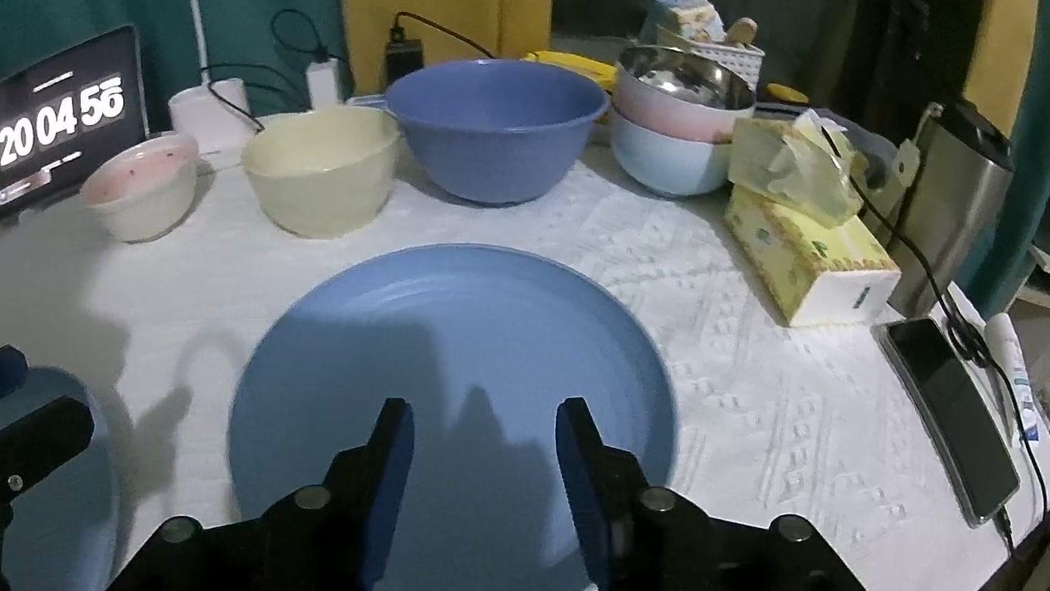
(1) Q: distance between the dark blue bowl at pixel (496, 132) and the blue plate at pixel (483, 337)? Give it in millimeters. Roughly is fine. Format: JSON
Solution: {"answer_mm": 121}
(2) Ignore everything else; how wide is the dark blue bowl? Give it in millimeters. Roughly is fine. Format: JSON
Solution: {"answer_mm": 123}
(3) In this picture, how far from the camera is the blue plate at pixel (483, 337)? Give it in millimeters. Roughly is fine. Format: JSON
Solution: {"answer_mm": 236}
